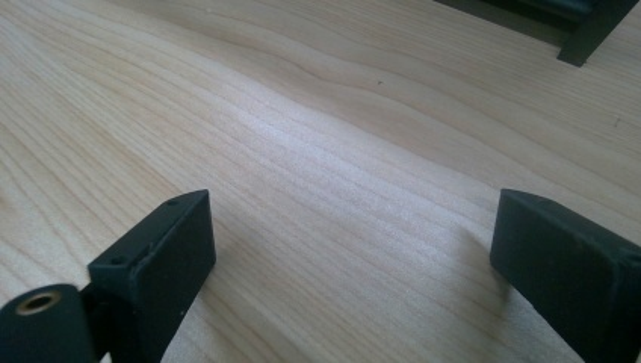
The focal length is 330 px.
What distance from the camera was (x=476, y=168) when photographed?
4.19 inches

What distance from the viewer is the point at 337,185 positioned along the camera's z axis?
104 mm

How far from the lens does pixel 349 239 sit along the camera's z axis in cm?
9.5

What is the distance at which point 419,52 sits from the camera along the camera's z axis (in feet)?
0.434

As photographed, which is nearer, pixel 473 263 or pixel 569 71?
pixel 473 263

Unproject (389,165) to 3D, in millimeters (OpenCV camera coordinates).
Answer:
(22, -5, 107)

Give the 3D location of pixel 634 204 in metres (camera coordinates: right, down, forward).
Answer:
(0.097, 0.007, 0.101)

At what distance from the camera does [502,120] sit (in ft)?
0.380

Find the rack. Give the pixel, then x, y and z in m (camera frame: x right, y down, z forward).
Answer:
(590, 35), at (0.097, -0.052, 0.117)

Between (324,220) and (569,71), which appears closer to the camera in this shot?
(324,220)

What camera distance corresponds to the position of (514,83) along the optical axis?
4.88 inches

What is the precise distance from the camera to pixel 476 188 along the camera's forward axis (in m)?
0.103

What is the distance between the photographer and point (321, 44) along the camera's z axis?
0.134 m

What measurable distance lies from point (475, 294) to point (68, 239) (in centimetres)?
11.6

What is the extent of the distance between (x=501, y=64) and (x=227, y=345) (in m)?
0.137

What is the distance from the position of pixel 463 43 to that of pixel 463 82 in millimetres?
22

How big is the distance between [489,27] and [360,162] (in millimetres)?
89
